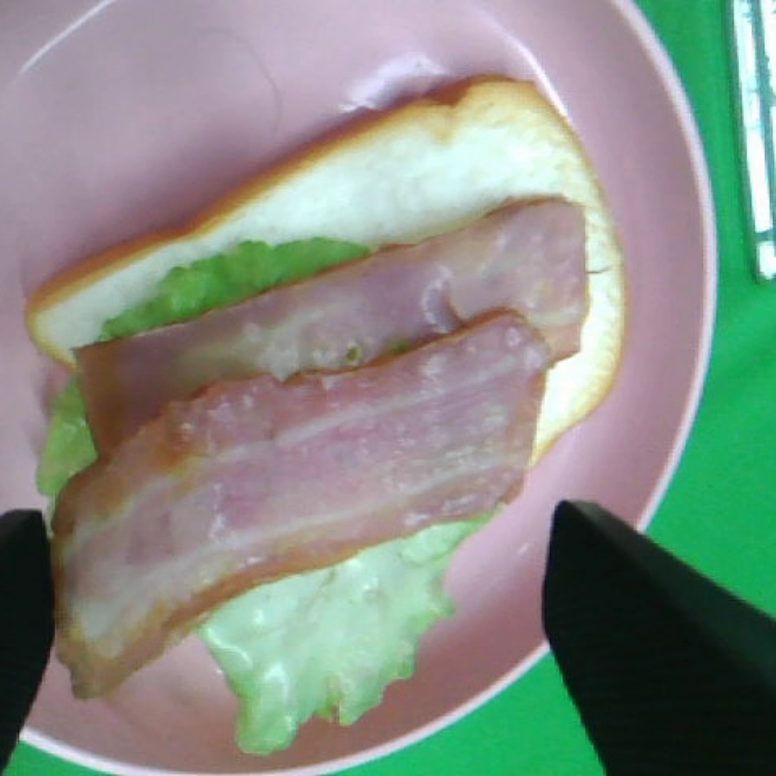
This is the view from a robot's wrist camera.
the green cloth @ (738, 516) left-right offset from the gripper axis (centimetres): 15.2 to the right
tool-frame up/down offset to the lettuce @ (312, 642) (centimetres): 5.1 down
the lettuce @ (312, 642) offset left or right of the gripper (centimetres): 0.4 to the right
sideways move to the bacon strip @ (259, 480) (centimetres): 0.7 to the left
fingers to the green cloth @ (738, 516) forward along the approach axis (centimetres): 13.4
fingertips to the lettuce @ (312, 642) along approach axis (centimetres): 4.2
